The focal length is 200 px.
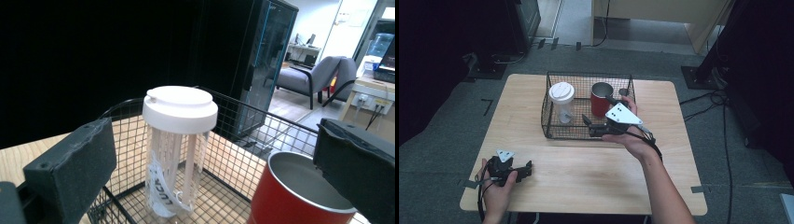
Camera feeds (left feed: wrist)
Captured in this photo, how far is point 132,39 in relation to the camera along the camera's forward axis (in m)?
1.14

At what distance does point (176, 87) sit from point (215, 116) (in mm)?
61

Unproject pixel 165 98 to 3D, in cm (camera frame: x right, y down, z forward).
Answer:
(-3.3, -1.4, 21.1)

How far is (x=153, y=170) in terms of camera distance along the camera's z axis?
235 mm

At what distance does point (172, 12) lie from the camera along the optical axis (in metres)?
1.26

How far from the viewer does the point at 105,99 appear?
45.52 inches

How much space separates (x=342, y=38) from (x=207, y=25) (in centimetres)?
395.3

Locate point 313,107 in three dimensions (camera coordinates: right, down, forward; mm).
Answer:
(1767, -61, 3060)

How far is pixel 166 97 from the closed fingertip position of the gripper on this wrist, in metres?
0.11

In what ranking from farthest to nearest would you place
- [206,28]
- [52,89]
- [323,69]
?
[323,69], [206,28], [52,89]

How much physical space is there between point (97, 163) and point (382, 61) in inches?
76.41

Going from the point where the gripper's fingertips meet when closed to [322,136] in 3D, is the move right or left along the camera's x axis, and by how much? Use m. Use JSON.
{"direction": "right", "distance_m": 0.043}

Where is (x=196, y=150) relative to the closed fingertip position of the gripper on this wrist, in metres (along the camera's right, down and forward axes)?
(-0.010, 0.035, 0.111)

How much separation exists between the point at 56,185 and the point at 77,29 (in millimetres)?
1070

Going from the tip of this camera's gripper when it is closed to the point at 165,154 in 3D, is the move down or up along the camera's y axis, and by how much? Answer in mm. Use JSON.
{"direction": "down", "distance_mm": 40}

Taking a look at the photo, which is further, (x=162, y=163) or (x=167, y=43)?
(x=167, y=43)

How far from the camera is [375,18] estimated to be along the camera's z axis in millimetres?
3659

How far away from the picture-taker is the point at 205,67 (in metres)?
1.50

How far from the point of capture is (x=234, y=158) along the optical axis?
17.76 inches

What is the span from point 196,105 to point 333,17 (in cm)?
512.0

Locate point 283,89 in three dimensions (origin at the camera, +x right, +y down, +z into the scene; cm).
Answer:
(162.3, -40.7, 378.9)

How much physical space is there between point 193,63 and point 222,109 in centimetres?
39.9

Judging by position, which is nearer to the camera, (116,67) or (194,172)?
(194,172)

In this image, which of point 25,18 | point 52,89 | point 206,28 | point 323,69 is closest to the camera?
point 25,18

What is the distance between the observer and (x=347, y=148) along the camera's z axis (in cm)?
7.1

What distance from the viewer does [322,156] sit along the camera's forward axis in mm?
83

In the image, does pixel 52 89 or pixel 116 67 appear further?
pixel 116 67
